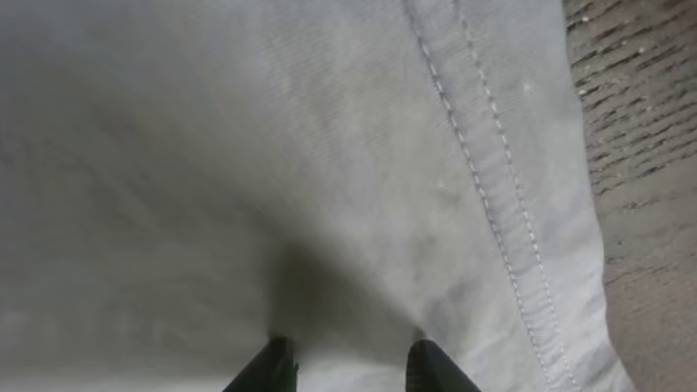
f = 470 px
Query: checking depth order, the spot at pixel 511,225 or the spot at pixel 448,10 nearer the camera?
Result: spot at pixel 448,10
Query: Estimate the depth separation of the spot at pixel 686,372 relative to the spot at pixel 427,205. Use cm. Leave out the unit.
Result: 6.1
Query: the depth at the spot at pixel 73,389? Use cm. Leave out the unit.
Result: 9.2
